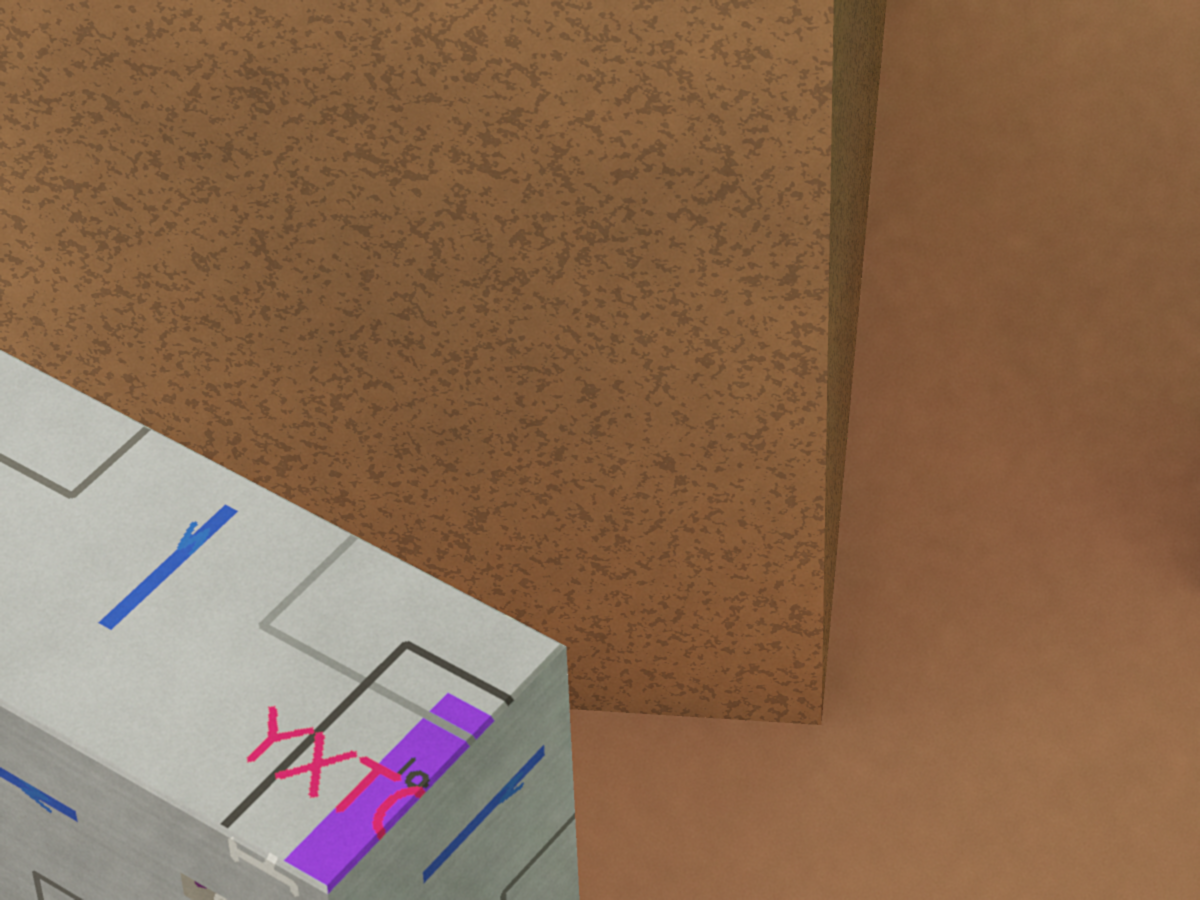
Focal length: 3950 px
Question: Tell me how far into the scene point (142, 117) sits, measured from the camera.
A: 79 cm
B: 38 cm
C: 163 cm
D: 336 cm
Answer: A

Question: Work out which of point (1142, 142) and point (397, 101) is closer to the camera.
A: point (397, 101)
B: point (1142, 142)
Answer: A

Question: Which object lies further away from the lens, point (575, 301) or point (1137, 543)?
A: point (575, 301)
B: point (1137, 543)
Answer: B

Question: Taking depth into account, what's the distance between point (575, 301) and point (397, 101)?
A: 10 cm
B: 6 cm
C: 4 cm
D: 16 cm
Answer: B

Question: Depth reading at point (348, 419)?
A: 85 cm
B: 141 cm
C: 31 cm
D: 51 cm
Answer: A

